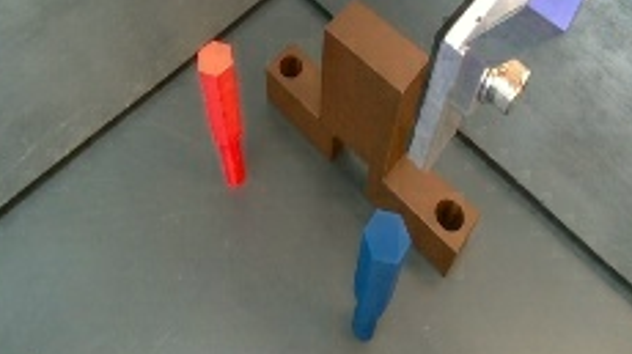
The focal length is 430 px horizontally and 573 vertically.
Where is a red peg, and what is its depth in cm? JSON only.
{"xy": [215, 72], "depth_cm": 25.3}
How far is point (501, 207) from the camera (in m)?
0.33
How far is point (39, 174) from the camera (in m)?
0.33
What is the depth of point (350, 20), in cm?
27.5
